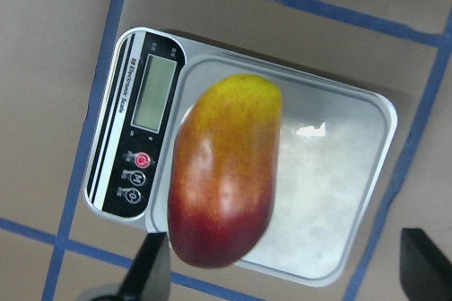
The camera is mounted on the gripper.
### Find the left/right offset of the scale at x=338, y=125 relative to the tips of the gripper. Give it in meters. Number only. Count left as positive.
-0.045

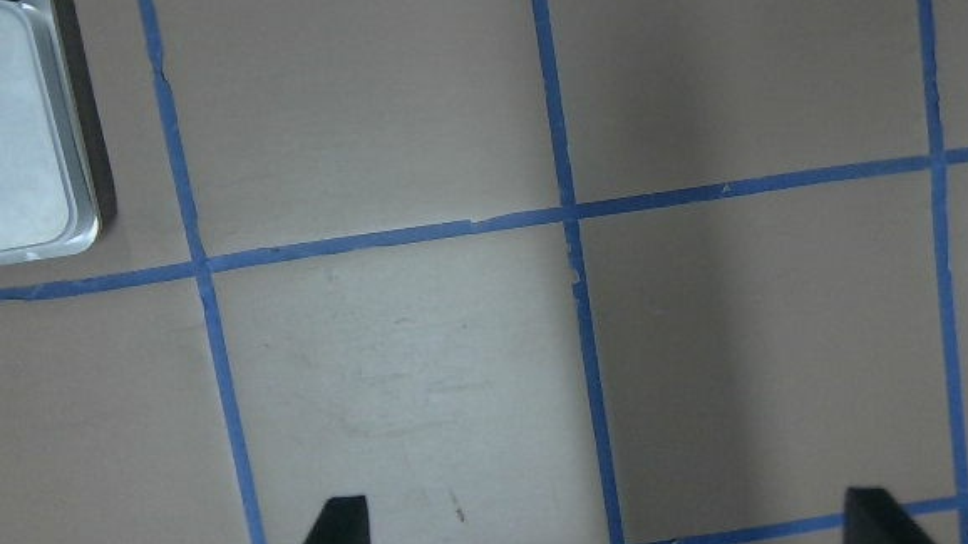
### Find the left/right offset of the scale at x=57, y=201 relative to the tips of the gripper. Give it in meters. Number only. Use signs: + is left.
0.300

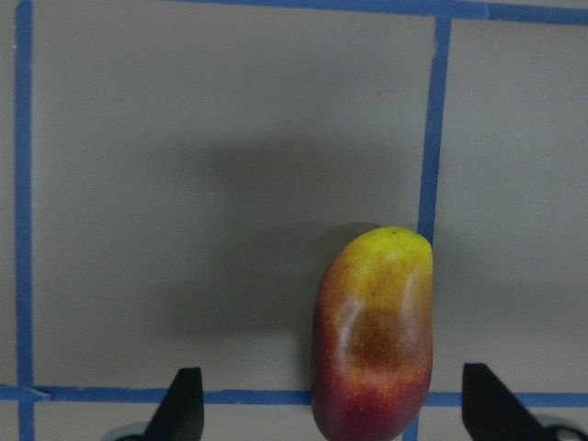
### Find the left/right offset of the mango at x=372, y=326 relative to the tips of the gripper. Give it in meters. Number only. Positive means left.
-0.026

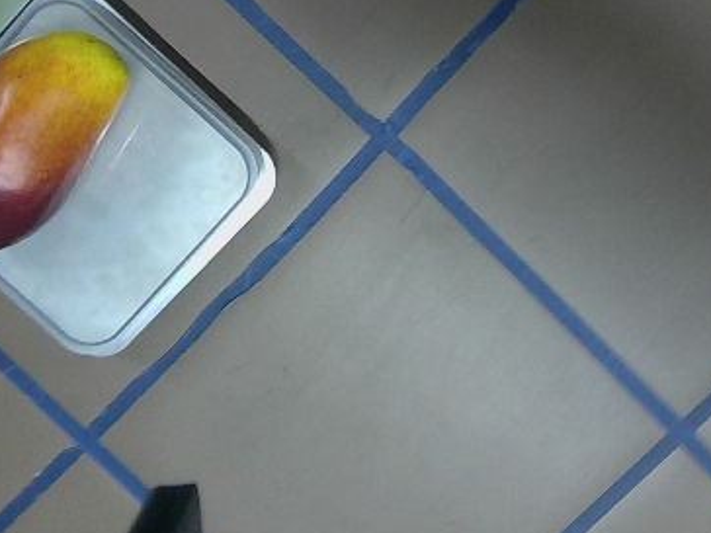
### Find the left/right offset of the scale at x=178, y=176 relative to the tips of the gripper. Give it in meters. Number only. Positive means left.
0.127

